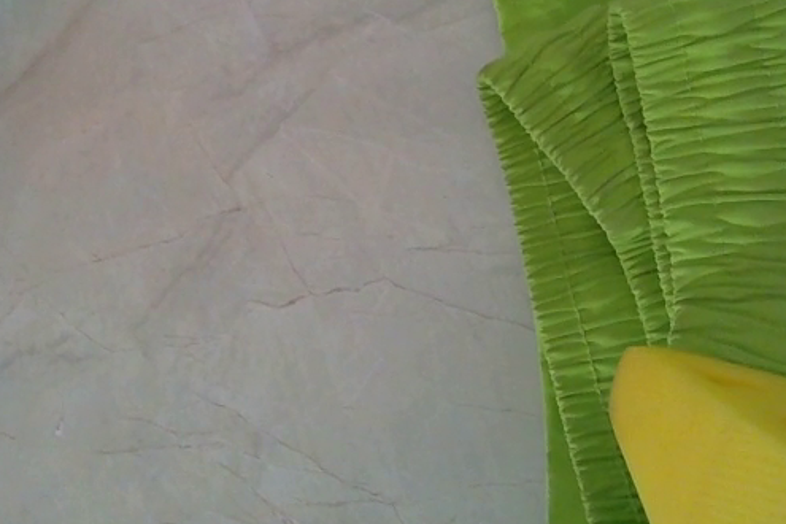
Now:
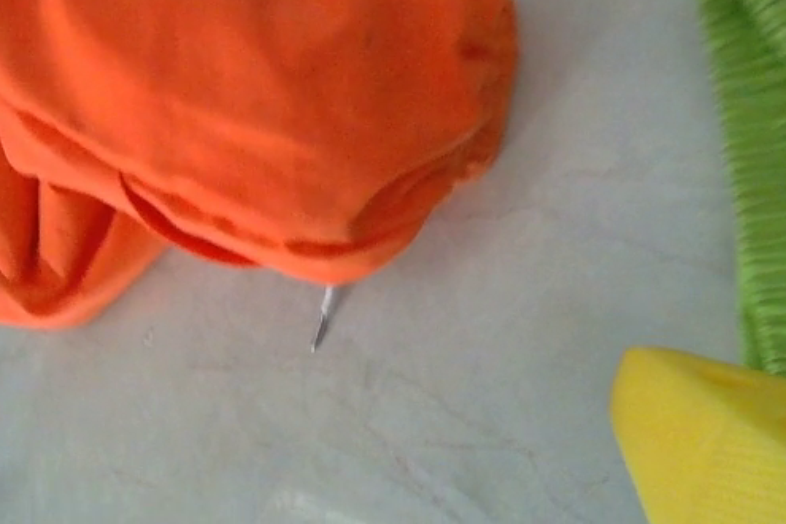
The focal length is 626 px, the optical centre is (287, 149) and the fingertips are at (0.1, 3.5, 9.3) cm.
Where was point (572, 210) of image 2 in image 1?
[414, 281]
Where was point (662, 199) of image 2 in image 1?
[482, 268]
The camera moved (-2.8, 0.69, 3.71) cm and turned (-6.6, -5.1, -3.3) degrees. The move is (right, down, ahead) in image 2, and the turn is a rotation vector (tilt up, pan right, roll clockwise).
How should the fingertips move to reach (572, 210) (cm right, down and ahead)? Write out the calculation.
Match in image 1: (414, 281)
Lens distortion: small
With the camera's turn undone = (414, 281) rotated by (6.6, 5.1, 3.3) degrees = (465, 218)
Parallax in x = 465 − 572 = -107 px
Pixels from centre = 465 − 287 = 178 px
Depth = (focal length × move right − pixels from centre × move ahead) / parallax = (626 × (-2.8) − 178 × 3.71) / (-107) = (-1752.8 − 660.38) / (-107) = -2413.18 / (-107) = 22.6 cm
Right of the camera = (x − centre x) × depth / focal length = (572 − 287) × 22.6 / 626 = 10.3 cm
Down from the camera = (y − centre y) × depth / focal length = (210 − 149) × 22.6 / 626 = 2.2 cm
Offset = (right, down, depth) − fingertips = (10.3, 2.2, 22.6) − (0.1, 3.5, 9.3) = (10.2, -1.3, 13.3) cm
Between the fingers? no
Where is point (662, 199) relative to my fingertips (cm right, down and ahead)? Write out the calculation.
Match in image 1: (482, 268)
Lens distortion: small
With the camera's turn undone = (482, 268) rotated by (6.6, 5.1, 3.3) degrees = (536, 210)
Parallax in x = 536 − 662 = -126 px
Pixels from centre = 536 − 287 = 249 px
Depth = (focal length × move right − pixels from centre × move ahead) / parallax = (626 × (-2.8) − 249 × 3.71) / (-126) = (-1752.8 − 923.79) / (-126) = -2676.59 / (-126) = 21.2 cm
Right of the camera = (x − centre x) × depth / focal length = (662 − 287) × 21.2 / 626 = 12.7 cm
Down from the camera = (y − centre y) × depth / focal length = (199 − 149) × 21.2 / 626 = 1.7 cm
Offset = (right, down, depth) − fingertips = (12.7, 1.7, 21.2) − (0.1, 3.5, 9.3) = (12.6, -1.8, 11.9) cm
Between the fingers? no
